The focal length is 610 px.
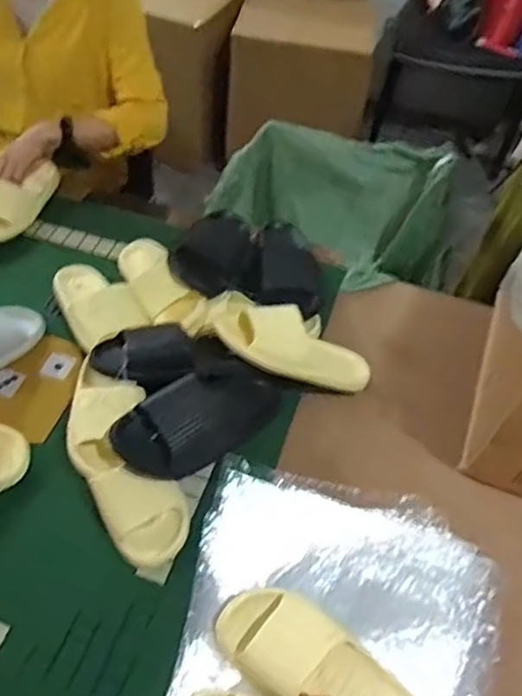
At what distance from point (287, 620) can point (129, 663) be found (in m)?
0.184

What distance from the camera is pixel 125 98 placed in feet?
3.806

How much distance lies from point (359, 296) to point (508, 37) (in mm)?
1430

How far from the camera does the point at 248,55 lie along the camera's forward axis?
185.4 centimetres

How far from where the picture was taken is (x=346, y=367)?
886 mm

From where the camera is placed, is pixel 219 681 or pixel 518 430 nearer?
pixel 219 681

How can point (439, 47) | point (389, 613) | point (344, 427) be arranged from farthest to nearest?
point (439, 47)
point (344, 427)
point (389, 613)

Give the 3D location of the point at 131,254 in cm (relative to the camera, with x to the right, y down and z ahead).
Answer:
(-22.0, -15.7, 104.1)

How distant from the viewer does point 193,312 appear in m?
0.936

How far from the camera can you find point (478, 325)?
1003 mm

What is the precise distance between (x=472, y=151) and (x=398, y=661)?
6.846 ft

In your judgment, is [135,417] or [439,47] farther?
[439,47]

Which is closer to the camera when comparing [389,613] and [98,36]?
[389,613]

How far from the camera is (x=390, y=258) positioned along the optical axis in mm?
1351

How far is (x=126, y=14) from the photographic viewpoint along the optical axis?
109.4 centimetres

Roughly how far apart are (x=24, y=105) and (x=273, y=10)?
107.9 centimetres

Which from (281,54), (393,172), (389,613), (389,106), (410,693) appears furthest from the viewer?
(389,106)

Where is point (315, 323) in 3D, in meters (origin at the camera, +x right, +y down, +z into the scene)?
(0.082, -0.036, 0.955)

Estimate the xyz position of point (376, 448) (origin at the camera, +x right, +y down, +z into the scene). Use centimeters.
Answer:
(16.5, 14.5, 88.0)

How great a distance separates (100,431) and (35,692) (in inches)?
11.97

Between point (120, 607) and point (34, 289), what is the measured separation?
590 millimetres

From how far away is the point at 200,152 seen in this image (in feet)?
7.049

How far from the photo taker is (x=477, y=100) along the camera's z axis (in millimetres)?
2322
